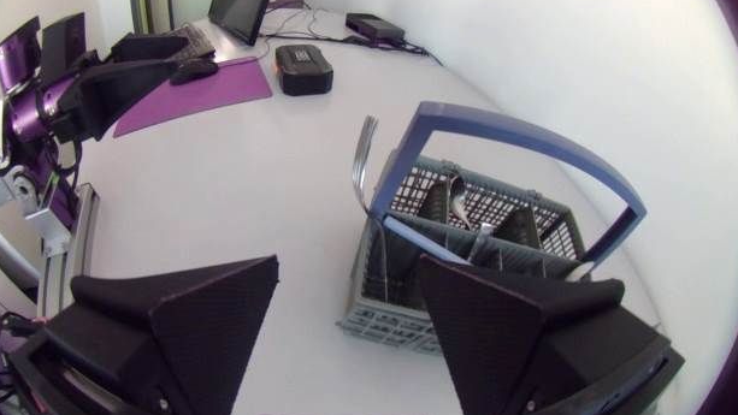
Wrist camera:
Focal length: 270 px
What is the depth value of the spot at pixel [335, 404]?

20.3 centimeters

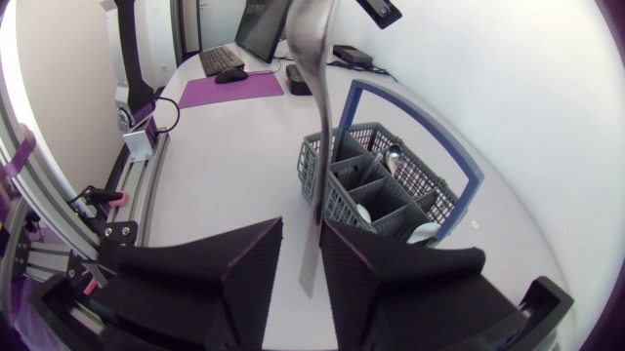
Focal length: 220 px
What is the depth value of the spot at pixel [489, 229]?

34.2 centimeters

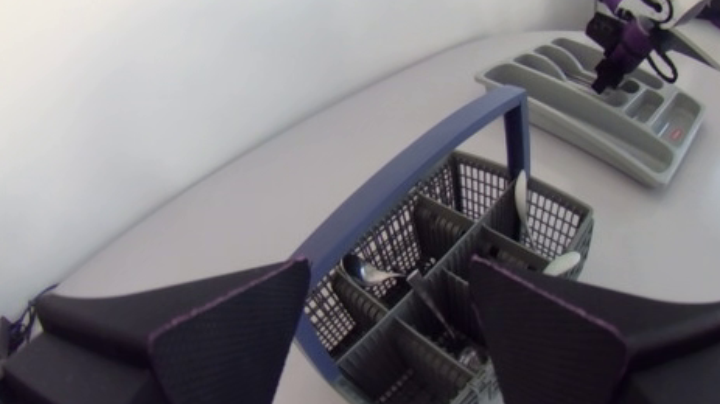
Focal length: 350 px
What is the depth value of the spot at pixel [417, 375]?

26.8 centimeters

